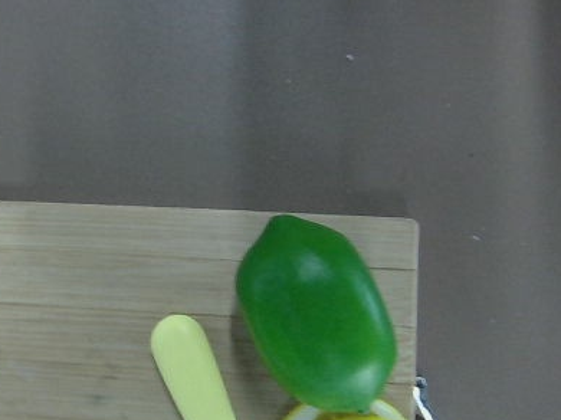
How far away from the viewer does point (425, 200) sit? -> about 287 millimeters
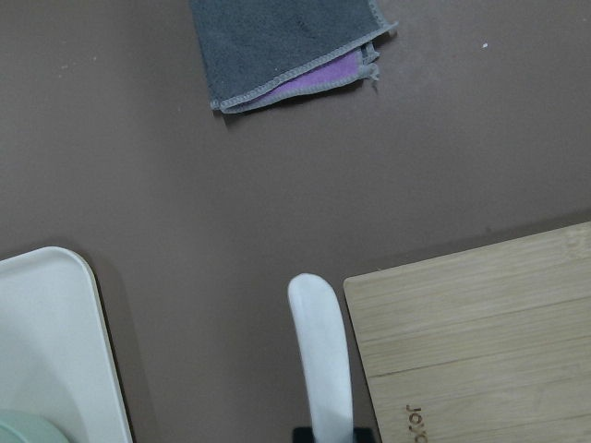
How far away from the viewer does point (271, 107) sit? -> about 310 millimeters
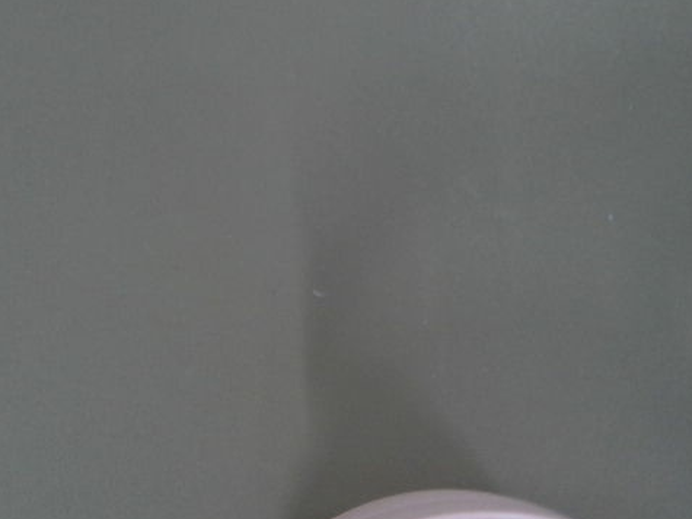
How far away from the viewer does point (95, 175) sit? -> about 178 millimeters
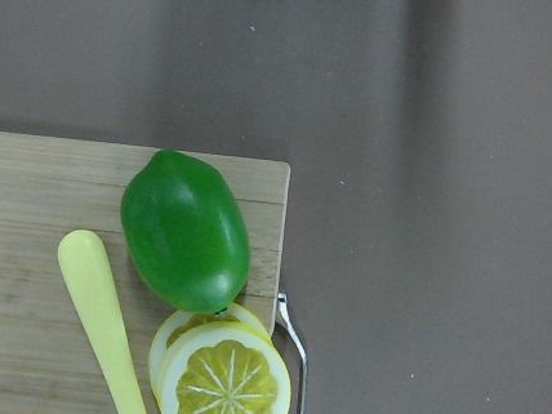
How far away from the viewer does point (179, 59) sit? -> about 303 millimeters
